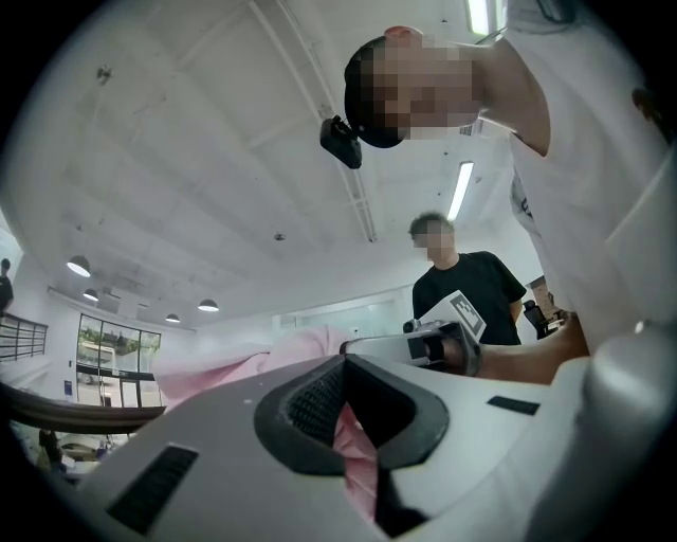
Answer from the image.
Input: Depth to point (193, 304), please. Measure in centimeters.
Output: around 451.2 centimeters
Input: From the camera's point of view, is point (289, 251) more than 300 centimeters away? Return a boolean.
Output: true
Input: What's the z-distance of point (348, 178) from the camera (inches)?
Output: around 87.5 inches
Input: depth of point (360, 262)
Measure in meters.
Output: around 3.642 meters
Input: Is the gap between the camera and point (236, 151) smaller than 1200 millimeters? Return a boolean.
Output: false
